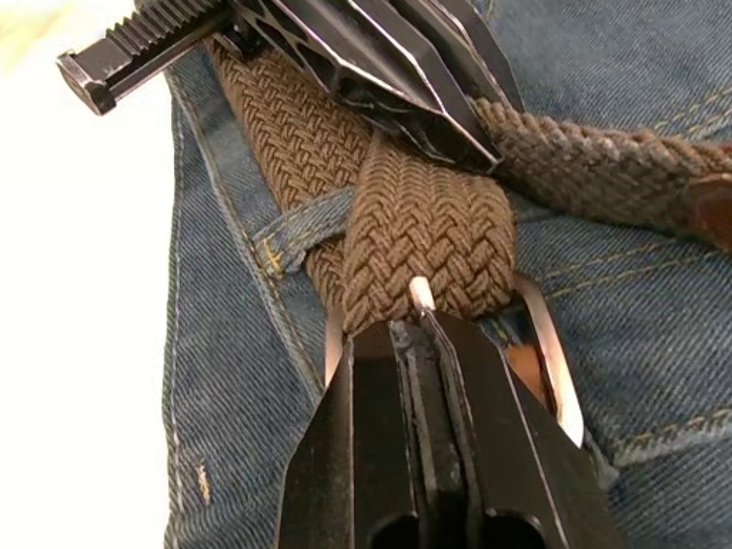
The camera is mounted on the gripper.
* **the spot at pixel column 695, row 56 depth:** 12.1 cm.
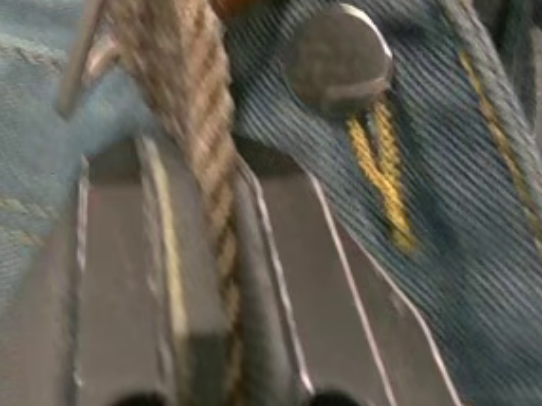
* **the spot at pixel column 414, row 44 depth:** 9.4 cm.
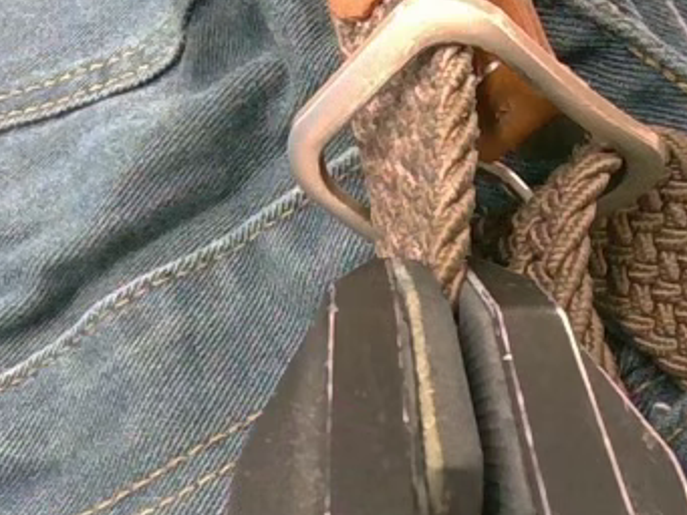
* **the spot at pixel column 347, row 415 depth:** 6.3 cm.
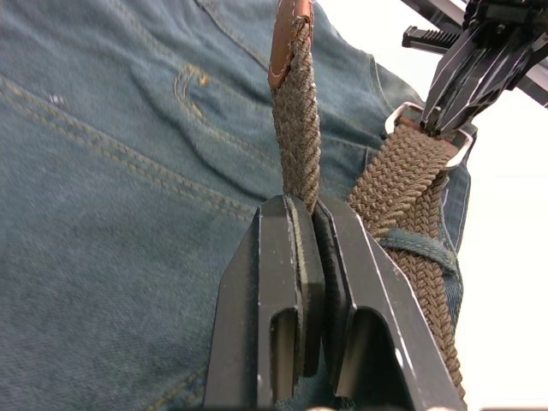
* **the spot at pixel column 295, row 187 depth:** 8.8 cm.
